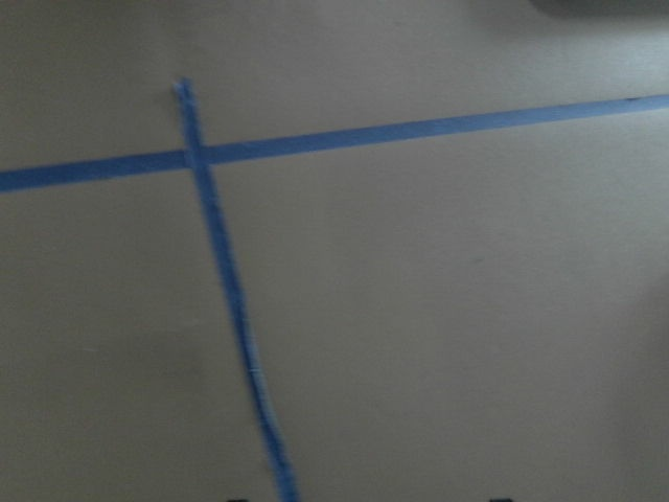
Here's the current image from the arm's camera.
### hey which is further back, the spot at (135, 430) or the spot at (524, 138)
the spot at (524, 138)

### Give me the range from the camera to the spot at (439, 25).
302 mm

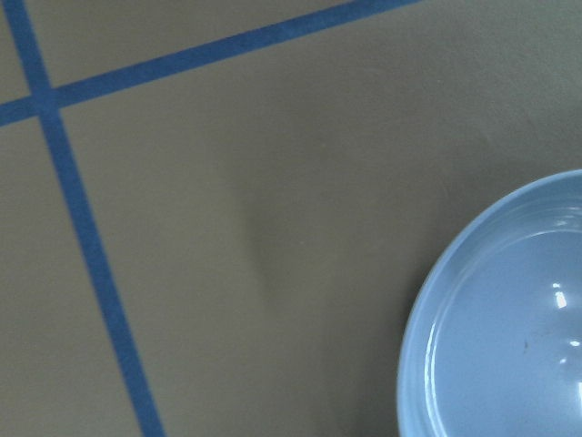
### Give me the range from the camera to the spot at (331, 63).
214 mm

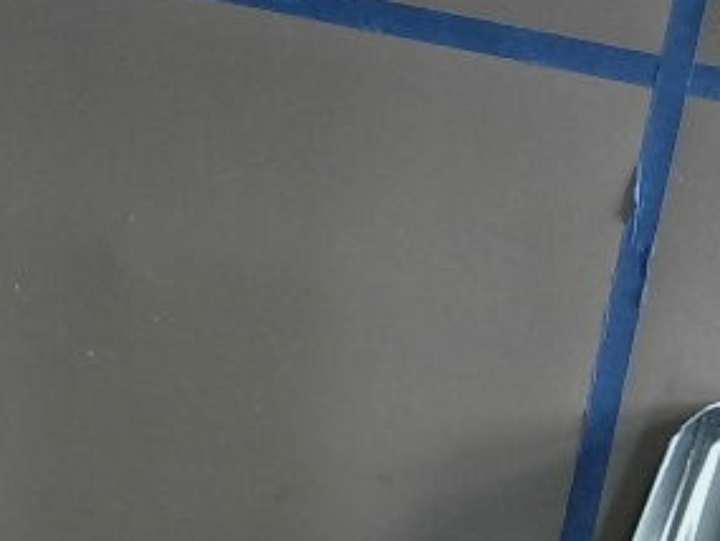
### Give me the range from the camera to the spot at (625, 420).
353 mm

